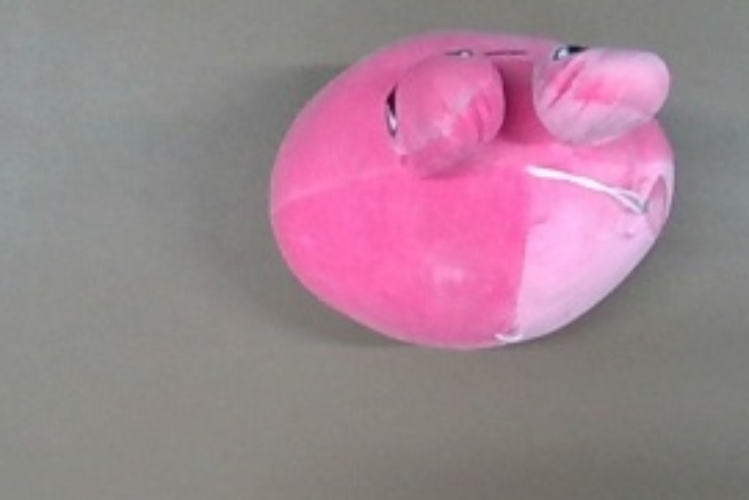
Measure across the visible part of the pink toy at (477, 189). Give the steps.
Physical size ≈ 18.2 cm
Endpoints: (272, 189), (670, 189)
Size in the image = 670 − 272 = 398 px
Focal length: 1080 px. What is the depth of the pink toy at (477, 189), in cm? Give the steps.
Distance = focal length × physical size ÷ size in the image = 1080 × 18.2 ÷ 398 = 49.4 cm
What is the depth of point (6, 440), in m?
0.610
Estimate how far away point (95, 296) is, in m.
0.599
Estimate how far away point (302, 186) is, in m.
0.500
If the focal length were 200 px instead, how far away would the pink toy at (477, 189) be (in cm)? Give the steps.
Distance = focal length × physical size ÷ size in the image = 200 × 18.2 ÷ 398 = 9.1 cm
